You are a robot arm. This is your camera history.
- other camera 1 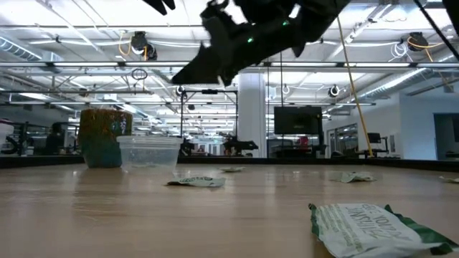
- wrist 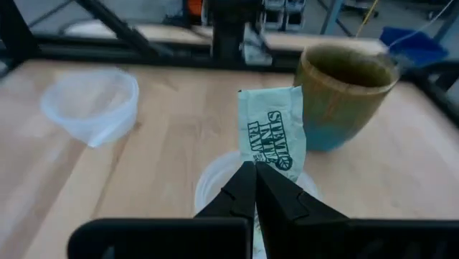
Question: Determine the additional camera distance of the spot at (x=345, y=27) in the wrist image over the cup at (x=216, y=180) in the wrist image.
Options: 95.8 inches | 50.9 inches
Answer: 95.8 inches

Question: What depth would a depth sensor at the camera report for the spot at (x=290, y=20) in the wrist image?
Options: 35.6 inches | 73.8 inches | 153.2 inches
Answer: 73.8 inches

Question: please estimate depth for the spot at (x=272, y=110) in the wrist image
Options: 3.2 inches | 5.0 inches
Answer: 5.0 inches

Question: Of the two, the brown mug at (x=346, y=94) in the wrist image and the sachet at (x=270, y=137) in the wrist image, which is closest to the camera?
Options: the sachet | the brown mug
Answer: the sachet

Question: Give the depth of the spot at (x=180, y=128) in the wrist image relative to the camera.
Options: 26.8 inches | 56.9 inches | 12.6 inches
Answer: 12.6 inches

